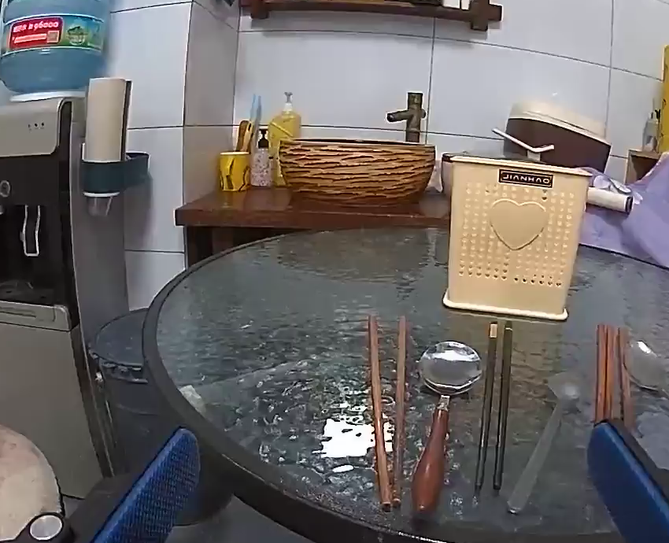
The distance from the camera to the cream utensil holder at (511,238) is 0.459 meters.
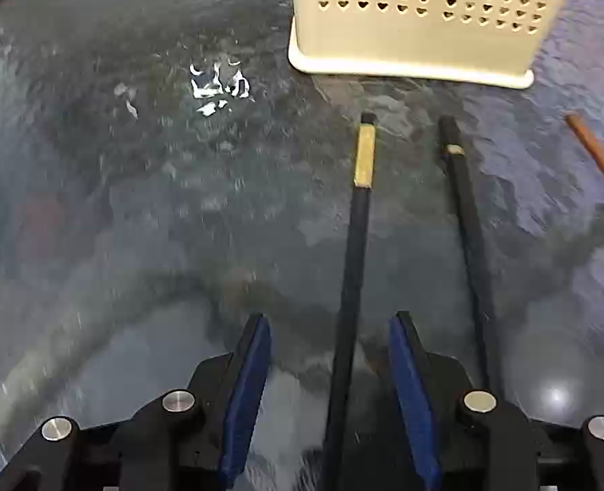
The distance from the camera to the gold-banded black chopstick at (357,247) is 0.151 meters.
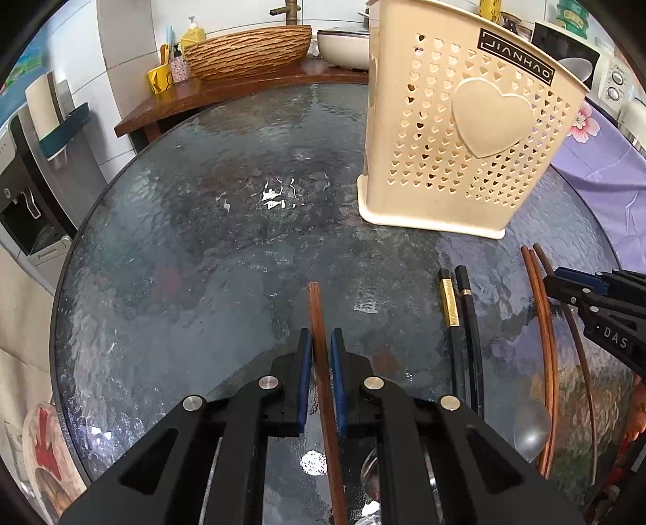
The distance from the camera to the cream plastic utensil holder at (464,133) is 0.107 meters.
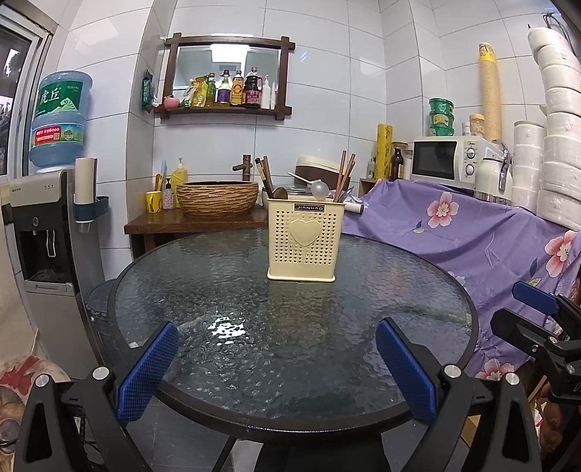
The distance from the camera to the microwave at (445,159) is 0.971 meters.
